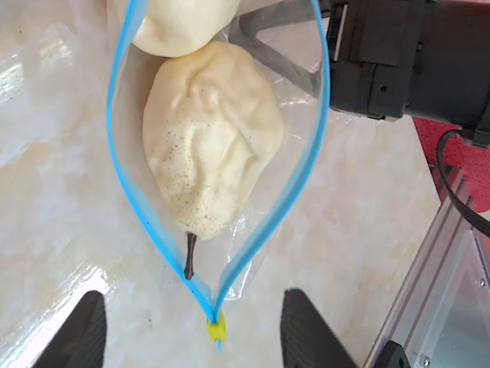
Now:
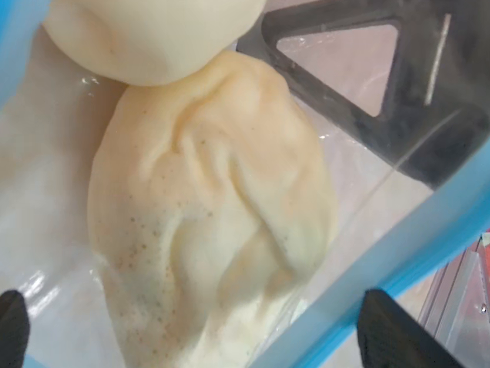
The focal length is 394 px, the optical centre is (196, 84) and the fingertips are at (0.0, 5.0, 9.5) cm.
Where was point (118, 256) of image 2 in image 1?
[163, 155]
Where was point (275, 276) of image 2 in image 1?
[249, 160]
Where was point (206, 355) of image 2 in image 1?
[214, 202]
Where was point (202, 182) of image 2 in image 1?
[203, 110]
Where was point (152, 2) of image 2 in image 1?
[182, 13]
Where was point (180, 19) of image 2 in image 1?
[194, 20]
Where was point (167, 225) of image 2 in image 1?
[187, 132]
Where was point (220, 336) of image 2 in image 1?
[221, 193]
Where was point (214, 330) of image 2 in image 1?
[217, 189]
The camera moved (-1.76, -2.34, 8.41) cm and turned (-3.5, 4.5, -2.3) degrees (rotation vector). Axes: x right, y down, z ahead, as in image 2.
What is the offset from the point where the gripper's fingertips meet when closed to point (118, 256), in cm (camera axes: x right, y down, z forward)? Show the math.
Match in image 1: (163, 155)
Lens distortion: small
Corrected for the turn = (163, 155) rotated by (3.5, -4.5, 2.3) degrees = (130, 129)
Shift in y = 129 - 256 = -127 px
Pixels from centre = 129 - 84 = 45 px
Depth = (focal length * move down - pixels from centre * move ahead) / shift = (394 * (-2.34) - 45 * 8.41) / (-127) = (-921.96 - 378.45) / (-127) = -1300.41 / (-127) = 10.2 cm
Right of the camera ~ -2.0 cm
Down from the camera ~ 4.2 cm
From the fingertips = (right, down, depth) - fingertips = (-2.0, 4.2, 10.2) - (0.0, 5.0, 9.5) = (-2.0, -0.8, 0.7) cm
Is that point where the fingertips would close? maybe
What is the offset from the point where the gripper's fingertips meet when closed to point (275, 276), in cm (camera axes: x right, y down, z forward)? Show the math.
Match in image 1: (249, 160)
Lens distortion: small
Corrected for the turn = (249, 160) rotated by (3.5, -4.5, 2.3) degrees = (215, 136)
Shift in y = 136 - 276 = -140 px
Pixels from centre = 136 - 84 = 52 px
Depth = (focal length * move down - pixels from centre * move ahead) / shift = (394 * (-2.34) - 52 * 8.41) / (-140) = (-921.96 - 437.32) / (-140) = -1359.28 / (-140) = 9.7 cm
Right of the camera ~ 2.0 cm
Down from the camera ~ 4.4 cm
From the fingertips = (right, down, depth) - fingertips = (2.0, 4.4, 9.7) - (0.0, 5.0, 9.5) = (2.0, -0.6, 0.2) cm
Is that point where the fingertips would close? yes
